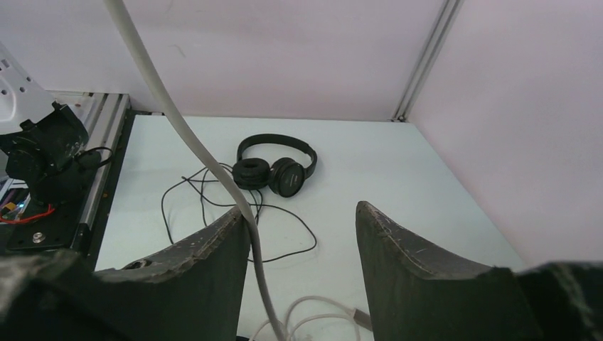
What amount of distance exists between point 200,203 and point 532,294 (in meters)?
0.526

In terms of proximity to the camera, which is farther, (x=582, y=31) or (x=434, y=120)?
(x=434, y=120)

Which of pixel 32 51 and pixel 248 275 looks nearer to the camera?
pixel 248 275

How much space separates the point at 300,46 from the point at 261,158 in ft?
0.953

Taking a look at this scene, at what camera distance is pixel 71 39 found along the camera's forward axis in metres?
0.605

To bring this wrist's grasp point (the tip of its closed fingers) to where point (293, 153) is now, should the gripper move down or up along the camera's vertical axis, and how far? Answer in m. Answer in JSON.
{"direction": "up", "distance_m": 0.055}

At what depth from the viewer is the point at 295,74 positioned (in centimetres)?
76.3

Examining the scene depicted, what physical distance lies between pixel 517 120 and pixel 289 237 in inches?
19.09

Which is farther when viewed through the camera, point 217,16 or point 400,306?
point 217,16

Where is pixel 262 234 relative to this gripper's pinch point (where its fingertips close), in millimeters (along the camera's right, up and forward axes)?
(-67, -85, 350)

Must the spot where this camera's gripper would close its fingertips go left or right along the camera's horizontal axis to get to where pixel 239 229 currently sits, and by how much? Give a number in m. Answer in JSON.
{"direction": "left", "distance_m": 0.025}

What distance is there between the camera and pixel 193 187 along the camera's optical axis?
541mm

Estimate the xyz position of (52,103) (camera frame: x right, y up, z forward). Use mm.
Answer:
(-323, 87, 389)

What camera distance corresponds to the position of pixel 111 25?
0.602 meters

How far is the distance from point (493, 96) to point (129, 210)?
2.358ft

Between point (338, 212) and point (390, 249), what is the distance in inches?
18.87

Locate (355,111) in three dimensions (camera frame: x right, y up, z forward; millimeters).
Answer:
(147, 172, 883)

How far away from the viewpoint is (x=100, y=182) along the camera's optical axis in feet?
1.667

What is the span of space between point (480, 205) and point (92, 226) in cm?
73.1

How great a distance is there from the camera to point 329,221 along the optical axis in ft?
1.790

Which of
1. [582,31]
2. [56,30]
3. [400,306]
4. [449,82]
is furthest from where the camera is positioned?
[449,82]

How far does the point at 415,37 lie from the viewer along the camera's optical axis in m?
0.764

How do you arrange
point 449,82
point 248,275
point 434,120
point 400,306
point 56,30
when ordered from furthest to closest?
1. point 434,120
2. point 449,82
3. point 56,30
4. point 248,275
5. point 400,306

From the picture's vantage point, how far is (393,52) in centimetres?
78.0

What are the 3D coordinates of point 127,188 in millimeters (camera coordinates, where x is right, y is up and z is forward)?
(-298, -30, 513)

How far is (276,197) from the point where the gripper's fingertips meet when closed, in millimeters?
415

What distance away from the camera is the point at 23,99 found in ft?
1.156
